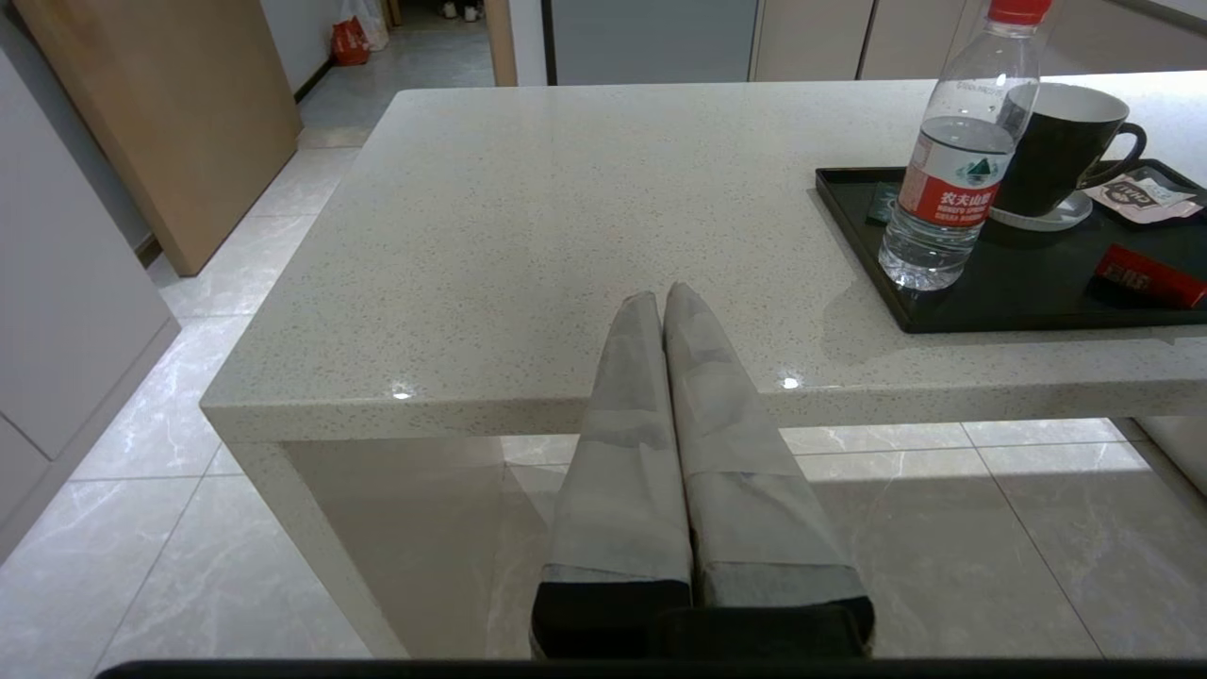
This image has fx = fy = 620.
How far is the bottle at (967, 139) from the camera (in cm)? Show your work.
Actual size ≈ 6.4 cm
Endpoints: (922, 123), (1012, 156)
Apparent size = √((1012 − 922)² + (156 − 123)²) = 96 px
Depth = focal length × actual size / apparent size = 620 × 6.4 / 96 = 41.3 cm
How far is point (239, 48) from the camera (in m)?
2.54
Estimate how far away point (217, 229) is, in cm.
230.8
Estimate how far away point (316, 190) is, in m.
2.66
